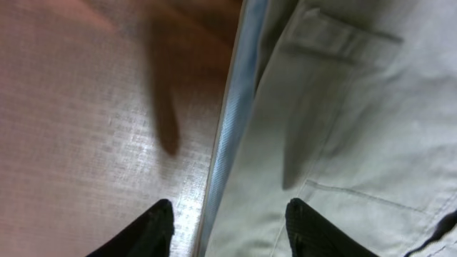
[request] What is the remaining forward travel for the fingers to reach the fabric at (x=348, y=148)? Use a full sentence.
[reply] Only counting the approach direction, the fabric at (x=348, y=148) is forward of the fingertip plane by 30 millimetres.
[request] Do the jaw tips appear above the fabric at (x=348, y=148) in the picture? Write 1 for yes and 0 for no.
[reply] 0.
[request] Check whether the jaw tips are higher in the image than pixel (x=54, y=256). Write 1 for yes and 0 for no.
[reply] 1.
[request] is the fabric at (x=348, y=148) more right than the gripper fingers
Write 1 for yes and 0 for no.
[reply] 1
